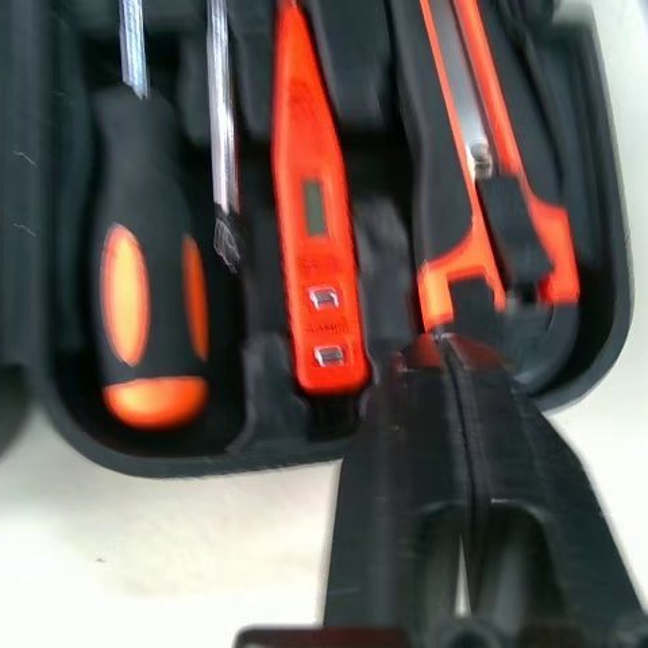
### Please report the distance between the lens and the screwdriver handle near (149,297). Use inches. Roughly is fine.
5 in.

